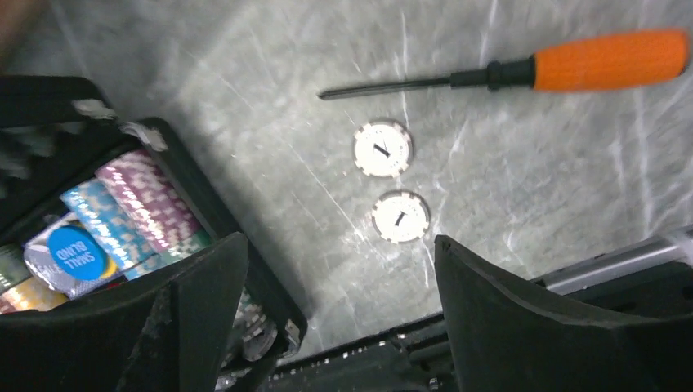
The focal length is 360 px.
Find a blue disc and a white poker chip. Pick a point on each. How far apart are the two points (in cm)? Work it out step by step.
Blue disc: pixel (78, 253), depth ≈ 28.0 cm
White poker chip: pixel (383, 146), depth ≈ 22.9 cm
Offset across the image ≈ 25.2 cm
Depth offset = 28.0 - 22.9 = 5.1 cm
Total distance = √(offset across the image² + depth offset²) = √(25.2² + 5.1²) = 25.7 cm
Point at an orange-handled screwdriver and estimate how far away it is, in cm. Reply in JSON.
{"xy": [633, 59], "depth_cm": 16.5}
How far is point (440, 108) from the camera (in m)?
0.215
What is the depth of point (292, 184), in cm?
25.8
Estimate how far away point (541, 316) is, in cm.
6.3
